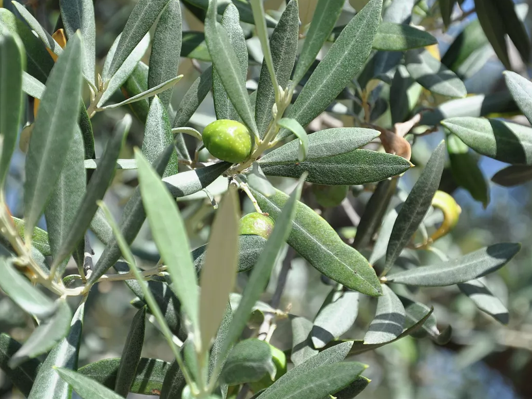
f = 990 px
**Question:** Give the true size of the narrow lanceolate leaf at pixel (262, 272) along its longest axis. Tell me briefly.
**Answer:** 5.1 centimetres or so.

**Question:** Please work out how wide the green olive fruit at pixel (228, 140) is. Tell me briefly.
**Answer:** Close to 1.3 centimetres.

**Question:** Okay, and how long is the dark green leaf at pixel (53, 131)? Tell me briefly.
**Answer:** 5.3 centimetres, roughly.

